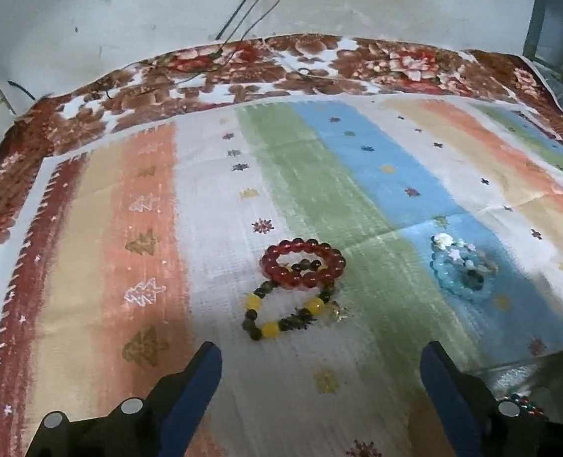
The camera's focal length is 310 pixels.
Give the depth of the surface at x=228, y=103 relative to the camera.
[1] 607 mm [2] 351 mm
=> 1
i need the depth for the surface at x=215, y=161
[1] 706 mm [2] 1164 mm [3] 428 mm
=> 3
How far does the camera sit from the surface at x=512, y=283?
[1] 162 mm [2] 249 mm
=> 2
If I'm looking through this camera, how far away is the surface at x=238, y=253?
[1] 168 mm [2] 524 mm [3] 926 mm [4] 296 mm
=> 4
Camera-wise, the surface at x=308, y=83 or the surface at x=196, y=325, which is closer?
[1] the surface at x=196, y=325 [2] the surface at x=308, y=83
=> 1
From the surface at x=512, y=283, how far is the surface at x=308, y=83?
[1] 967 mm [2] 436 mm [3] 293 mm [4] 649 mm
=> 4
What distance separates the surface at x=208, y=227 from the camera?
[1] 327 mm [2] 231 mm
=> 1
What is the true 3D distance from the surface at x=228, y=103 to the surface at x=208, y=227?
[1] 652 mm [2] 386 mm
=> 2
